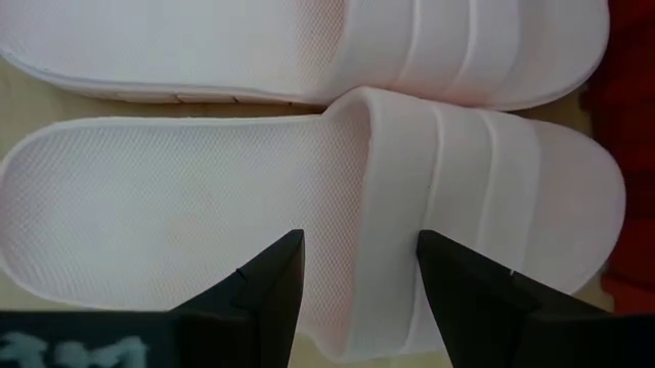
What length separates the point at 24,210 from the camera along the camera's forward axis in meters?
0.124

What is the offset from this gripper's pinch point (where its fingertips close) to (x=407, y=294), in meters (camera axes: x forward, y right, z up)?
(0.005, 0.017, -0.019)

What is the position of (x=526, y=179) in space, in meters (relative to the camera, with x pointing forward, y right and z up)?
(0.120, 0.072, 0.002)

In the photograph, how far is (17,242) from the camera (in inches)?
4.83

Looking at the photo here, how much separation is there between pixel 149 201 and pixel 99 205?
1.9cm

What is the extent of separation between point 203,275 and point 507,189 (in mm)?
121

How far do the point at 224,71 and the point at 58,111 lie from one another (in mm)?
83

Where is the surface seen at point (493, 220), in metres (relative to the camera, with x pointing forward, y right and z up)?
(0.119, 0.060, -0.013)

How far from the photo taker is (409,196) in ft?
0.352

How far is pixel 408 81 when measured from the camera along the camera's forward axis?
0.121 metres

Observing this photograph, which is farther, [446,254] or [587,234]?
[587,234]

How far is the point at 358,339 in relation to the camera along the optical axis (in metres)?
0.112

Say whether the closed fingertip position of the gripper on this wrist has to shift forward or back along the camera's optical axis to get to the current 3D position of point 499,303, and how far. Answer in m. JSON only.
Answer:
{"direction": "back", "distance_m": 0.046}

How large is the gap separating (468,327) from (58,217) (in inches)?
5.81

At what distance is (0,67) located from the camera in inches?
5.75

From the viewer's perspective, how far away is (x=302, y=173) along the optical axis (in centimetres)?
13.2

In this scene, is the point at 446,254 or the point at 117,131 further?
the point at 117,131

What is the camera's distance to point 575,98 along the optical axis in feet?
0.537

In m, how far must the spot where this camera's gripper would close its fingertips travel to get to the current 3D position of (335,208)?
0.023

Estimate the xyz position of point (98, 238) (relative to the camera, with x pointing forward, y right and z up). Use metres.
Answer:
(0.130, -0.091, -0.021)

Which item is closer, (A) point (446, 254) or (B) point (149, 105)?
(A) point (446, 254)

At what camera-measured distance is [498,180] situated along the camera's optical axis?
4.59 inches

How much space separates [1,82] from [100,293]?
107 mm

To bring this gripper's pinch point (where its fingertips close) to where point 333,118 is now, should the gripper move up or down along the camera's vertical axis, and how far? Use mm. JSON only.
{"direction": "up", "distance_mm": 44}

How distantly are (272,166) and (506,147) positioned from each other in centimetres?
8.7
